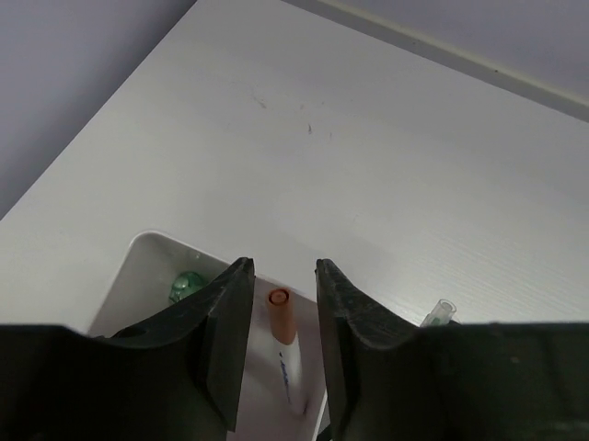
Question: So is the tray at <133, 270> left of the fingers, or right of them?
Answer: left

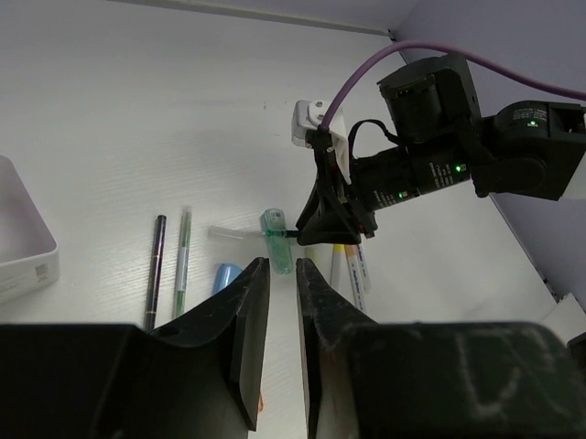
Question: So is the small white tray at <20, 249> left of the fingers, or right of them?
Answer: left

